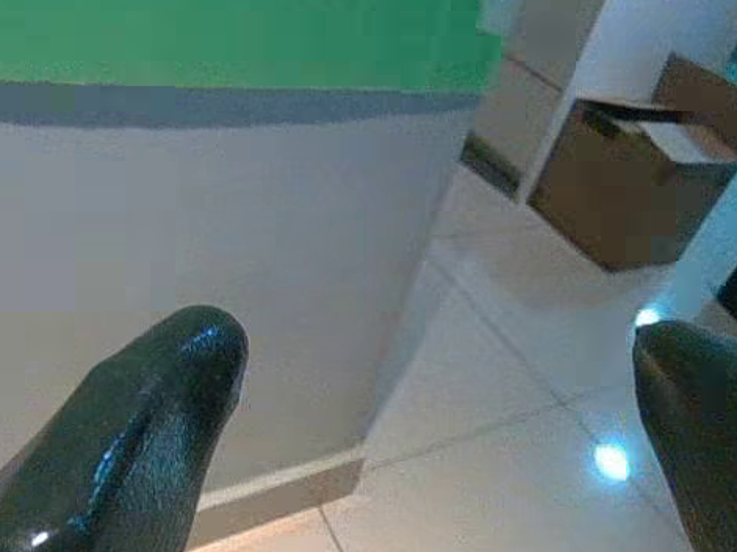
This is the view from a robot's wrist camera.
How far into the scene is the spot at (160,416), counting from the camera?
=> Its depth is about 72 mm.
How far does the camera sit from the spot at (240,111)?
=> That's 461 mm.
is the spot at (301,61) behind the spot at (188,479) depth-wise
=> Yes.
